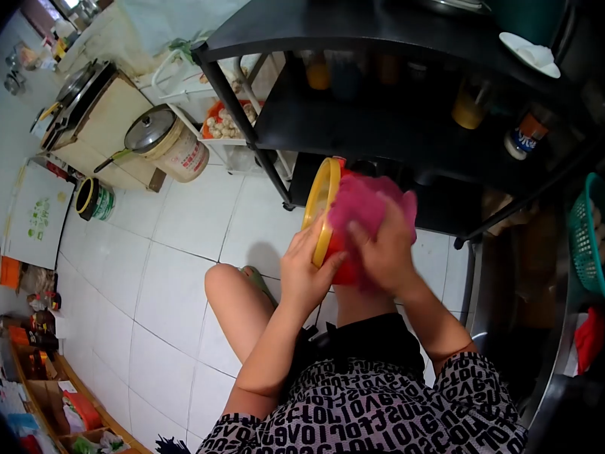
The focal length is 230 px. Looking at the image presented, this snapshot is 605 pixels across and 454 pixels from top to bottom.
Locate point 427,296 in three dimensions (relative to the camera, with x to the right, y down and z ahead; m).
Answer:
(0.172, 0.096, 0.278)

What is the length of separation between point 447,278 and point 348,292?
2.092 feet

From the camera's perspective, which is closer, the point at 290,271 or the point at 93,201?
the point at 290,271

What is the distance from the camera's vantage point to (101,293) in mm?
1106

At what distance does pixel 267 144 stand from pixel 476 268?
2.858 feet

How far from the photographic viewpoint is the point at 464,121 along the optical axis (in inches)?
17.98

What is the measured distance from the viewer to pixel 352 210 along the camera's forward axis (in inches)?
10.71

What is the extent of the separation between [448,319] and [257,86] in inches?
39.17

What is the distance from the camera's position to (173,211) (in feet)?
3.81

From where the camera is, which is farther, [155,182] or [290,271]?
[155,182]

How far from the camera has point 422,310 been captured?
0.936 feet

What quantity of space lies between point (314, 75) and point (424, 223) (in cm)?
72.0

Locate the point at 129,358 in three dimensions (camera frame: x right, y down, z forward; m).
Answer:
(-1.018, 0.781, 0.924)

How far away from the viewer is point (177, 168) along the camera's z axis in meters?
1.05

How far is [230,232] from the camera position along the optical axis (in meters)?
1.06

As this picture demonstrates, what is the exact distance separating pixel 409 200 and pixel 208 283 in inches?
18.41

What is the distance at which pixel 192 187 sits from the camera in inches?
46.72

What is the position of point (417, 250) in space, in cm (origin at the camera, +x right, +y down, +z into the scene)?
(48.4, 9.8, 89.5)

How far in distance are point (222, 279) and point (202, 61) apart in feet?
1.52

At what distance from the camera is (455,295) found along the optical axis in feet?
2.66
